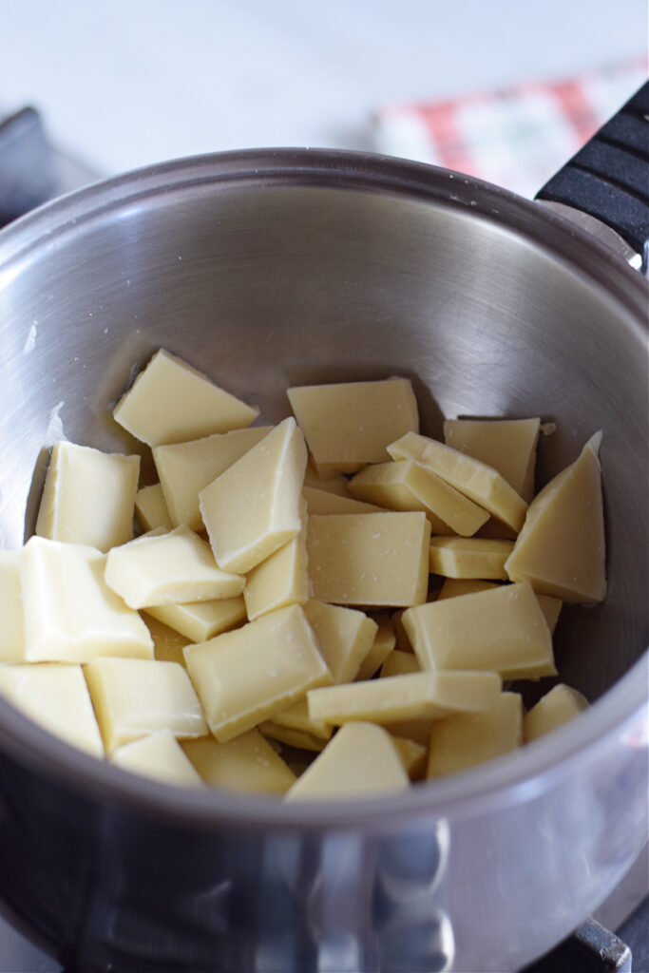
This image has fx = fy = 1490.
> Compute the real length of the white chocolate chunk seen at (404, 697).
approximately 34 millimeters
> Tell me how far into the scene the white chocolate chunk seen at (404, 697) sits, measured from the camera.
approximately 262 millimeters
